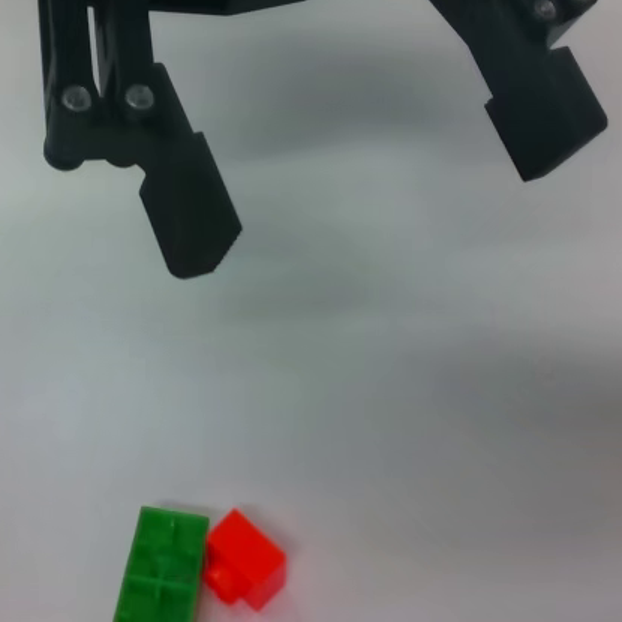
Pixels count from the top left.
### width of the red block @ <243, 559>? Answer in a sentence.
I'd estimate 2.0 cm.

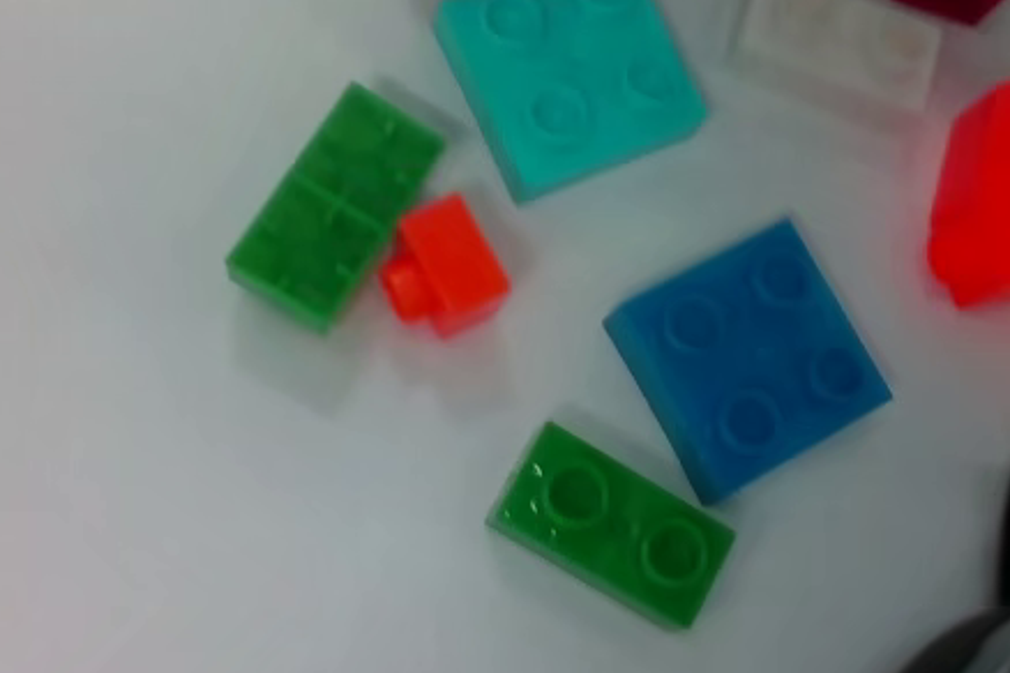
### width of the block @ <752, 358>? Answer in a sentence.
I'd estimate 3.3 cm.

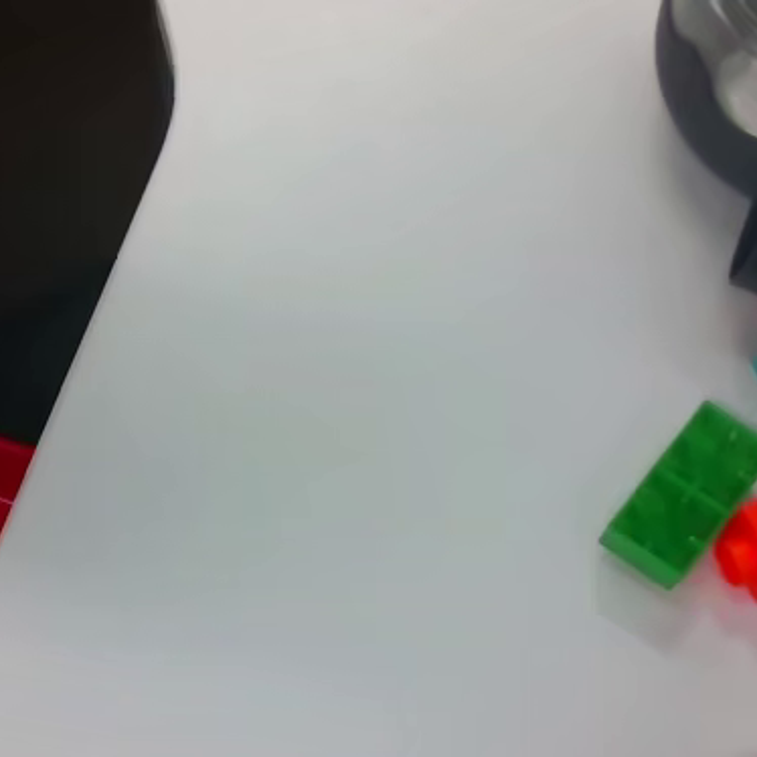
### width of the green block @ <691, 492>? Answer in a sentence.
I'd estimate 1.6 cm.

